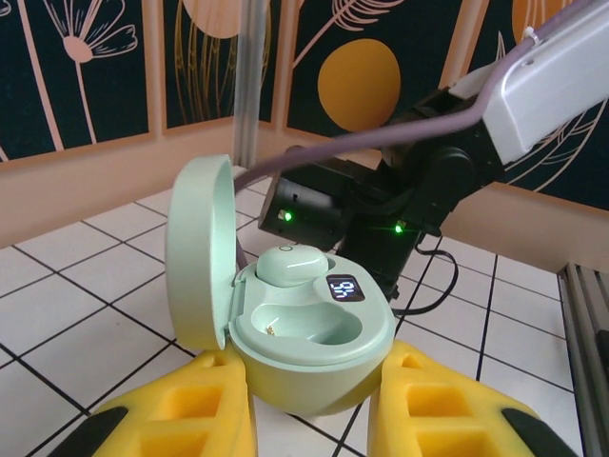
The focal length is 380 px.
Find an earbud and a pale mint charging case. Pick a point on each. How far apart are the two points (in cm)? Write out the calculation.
Earbud: at (286, 266), depth: about 10.6 cm
Pale mint charging case: at (311, 347), depth: about 8.1 cm
Offset in the image plane: about 1.6 cm
Depth offset = 10.6 - 8.1 = 2.5 cm
Straight-line distance = sqrt(offset in the image plane^2 + depth offset^2) = sqrt(1.6^2 + 2.5^2) = 3.0 cm
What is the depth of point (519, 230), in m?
0.716
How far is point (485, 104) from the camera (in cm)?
23.4
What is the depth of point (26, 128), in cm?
49.3
